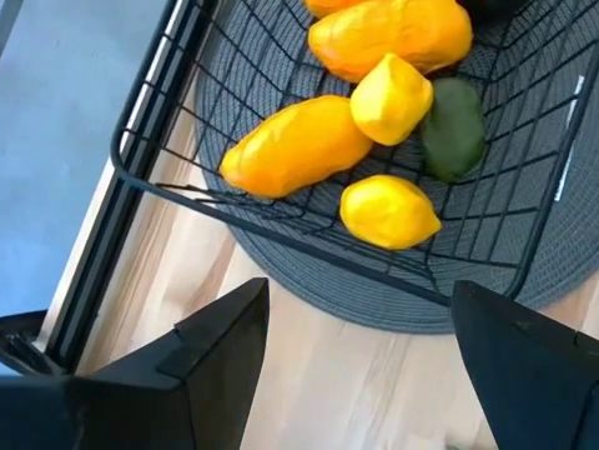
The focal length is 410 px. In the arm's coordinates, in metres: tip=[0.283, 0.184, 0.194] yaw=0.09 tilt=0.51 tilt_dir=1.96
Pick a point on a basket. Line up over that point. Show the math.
Basket: pixel (231, 68)
Spot straight below the gripper: (389, 289)
Error right in the image ≈ -0.128 m
Error up in the image ≈ 0.184 m
Image right, in the arm's axes = (cos(yaw), sin(yaw)) = (cos(0.09), sin(0.09)) = (0.996, 0.090)
Image up, in the arm's axes = (-sin(yaw), cos(yaw)) = (-0.090, 0.996)
Move = error right · image right + error up · image up = -0.128 · (0.996, 0.090) + 0.184 · (-0.090, 0.996) = (-0.144, 0.172) m
Target = tip + move = (0.283, 0.184) + (-0.144, 0.172) = (0.139, 0.356) m
Distance to move = √((-0.144)² + 0.172²) = 0.224 m
Lined up already (within 0.02 m)? 0.224 ≥ 0.02, so no
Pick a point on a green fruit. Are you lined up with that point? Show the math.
Green fruit: pixel (452, 124)
Spot straight below the gripper: (389, 289)
Error right in the image ≈ 0.045 m
Error up in the image ≈ 0.107 m
Image right, in the arm's axes = (cos(yaw), sin(yaw)) = (cos(0.09), sin(0.09)) = (0.996, 0.090)
Image up, in the arm's axes = (-sin(yaw), cos(yaw)) = (-0.090, 0.996)
Move = error right · image right + error up · image up = 0.045 · (0.996, 0.090) + 0.107 · (-0.090, 0.996) = (0.035, 0.111) m
Target = tip + move = (0.283, 0.184) + (0.035, 0.111) = (0.318, 0.295) m
Distance to move = √(0.035² + 0.111²) = 0.116 m
Lined up (within 0.02 m)? 0.116 ≥ 0.02, so no
